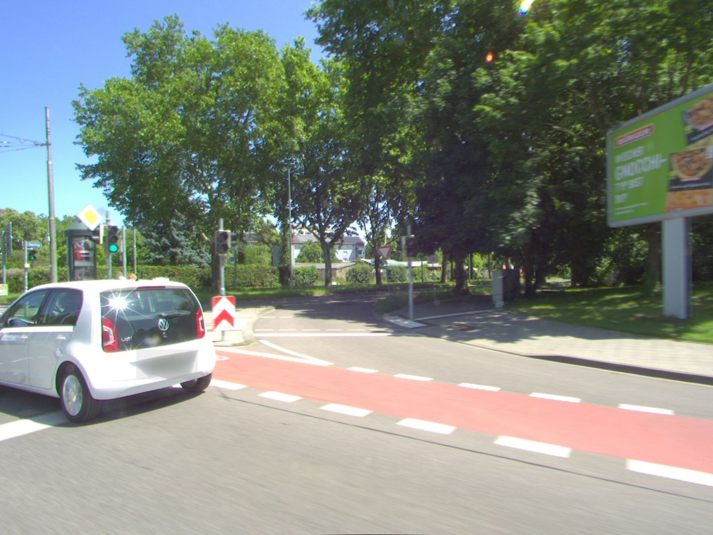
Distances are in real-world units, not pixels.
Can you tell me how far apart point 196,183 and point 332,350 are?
2889 cm

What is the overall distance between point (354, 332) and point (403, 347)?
119 inches

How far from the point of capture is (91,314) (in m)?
4.62

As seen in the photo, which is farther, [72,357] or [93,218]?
[93,218]

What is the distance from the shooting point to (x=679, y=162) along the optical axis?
10589 millimetres

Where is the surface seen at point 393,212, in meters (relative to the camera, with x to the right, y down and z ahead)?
(4.90, -6.90, 57.29)

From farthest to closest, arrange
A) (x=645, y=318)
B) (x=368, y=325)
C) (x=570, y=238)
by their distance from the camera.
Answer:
(x=570, y=238), (x=368, y=325), (x=645, y=318)

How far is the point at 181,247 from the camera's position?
49.6 metres

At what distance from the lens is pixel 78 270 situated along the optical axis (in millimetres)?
27020

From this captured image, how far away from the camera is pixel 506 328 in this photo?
12.5 m

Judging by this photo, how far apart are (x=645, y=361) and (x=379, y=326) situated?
27.8ft

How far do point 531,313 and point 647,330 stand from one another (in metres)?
4.81

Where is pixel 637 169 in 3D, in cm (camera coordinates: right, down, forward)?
(783, -261, 1195)

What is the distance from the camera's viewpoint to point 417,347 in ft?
32.7

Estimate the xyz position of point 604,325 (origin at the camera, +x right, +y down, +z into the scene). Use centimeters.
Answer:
(653, 145, 1123)

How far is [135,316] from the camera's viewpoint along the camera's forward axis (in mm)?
4831

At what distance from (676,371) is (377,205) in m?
48.1

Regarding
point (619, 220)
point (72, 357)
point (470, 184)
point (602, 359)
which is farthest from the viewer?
point (470, 184)

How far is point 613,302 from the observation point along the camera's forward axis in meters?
15.2

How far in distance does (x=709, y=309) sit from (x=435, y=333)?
24.4 feet

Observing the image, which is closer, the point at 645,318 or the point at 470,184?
the point at 645,318

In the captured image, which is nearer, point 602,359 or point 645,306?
point 602,359

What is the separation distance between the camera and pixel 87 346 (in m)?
4.59
